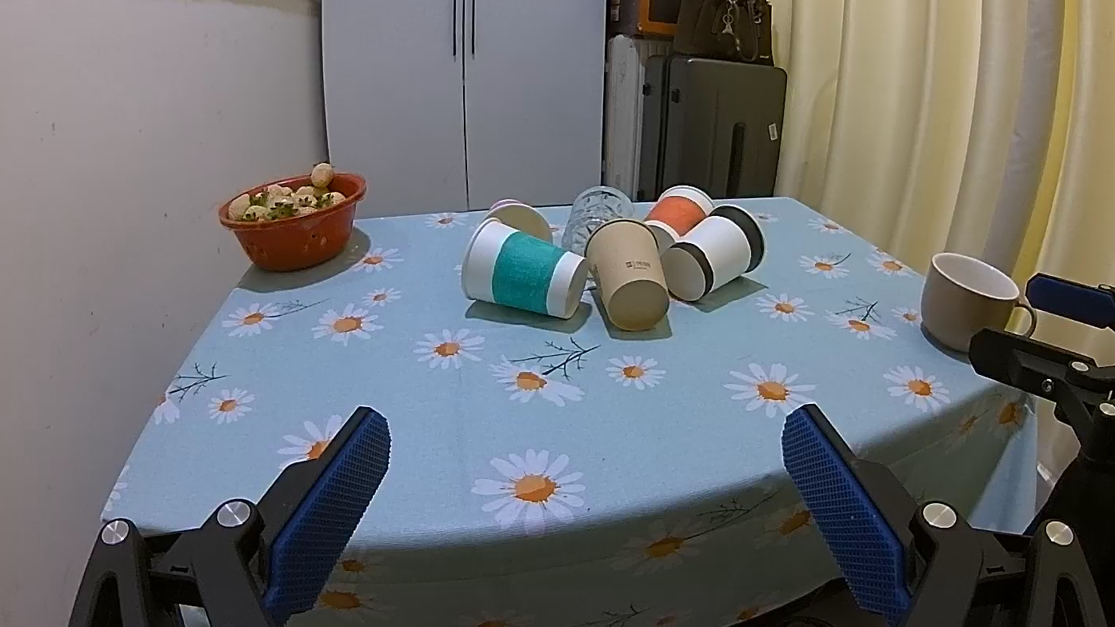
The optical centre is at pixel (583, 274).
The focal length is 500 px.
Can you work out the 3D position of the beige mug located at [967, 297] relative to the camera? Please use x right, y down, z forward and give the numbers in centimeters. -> 32.9, 2.0, 33.9
